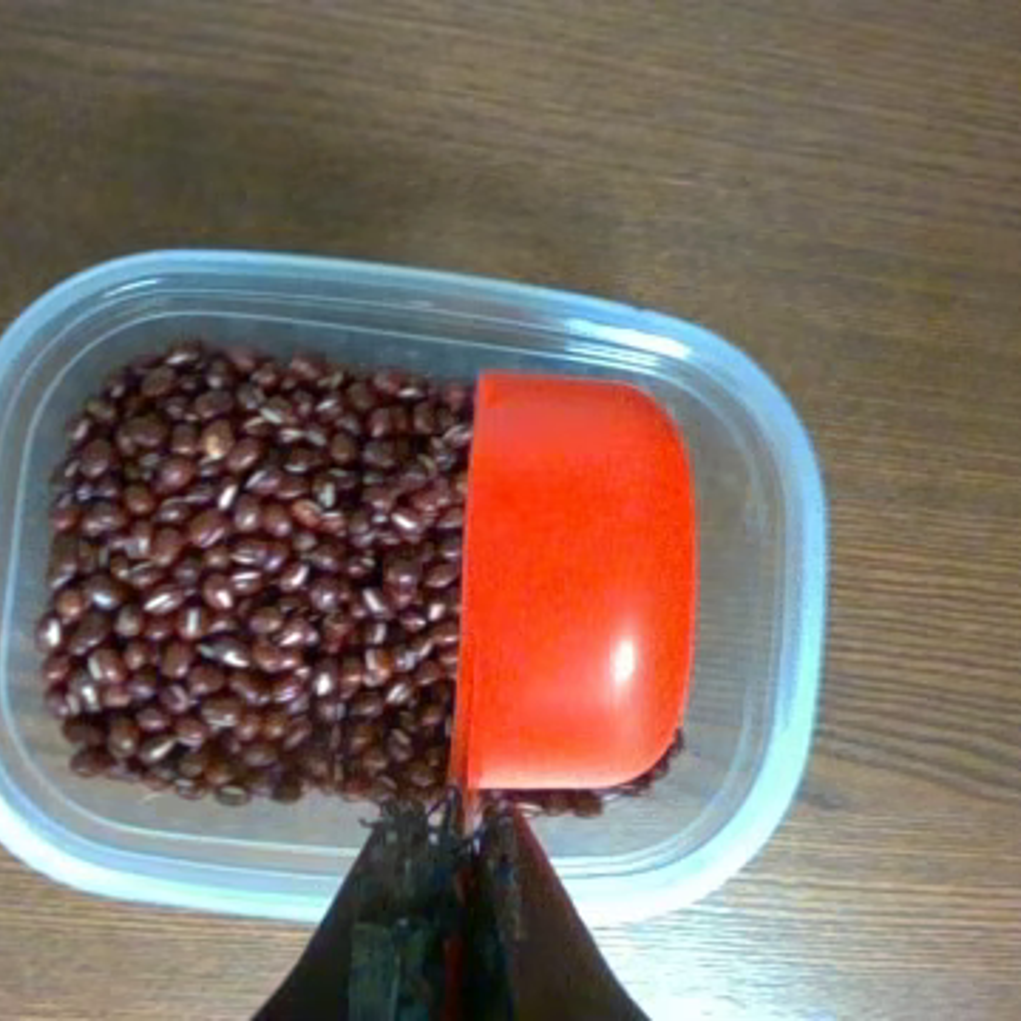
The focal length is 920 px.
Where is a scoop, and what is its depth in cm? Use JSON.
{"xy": [577, 554], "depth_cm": 10.9}
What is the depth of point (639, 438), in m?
0.117
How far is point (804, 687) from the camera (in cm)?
17.6
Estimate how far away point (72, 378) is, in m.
0.170
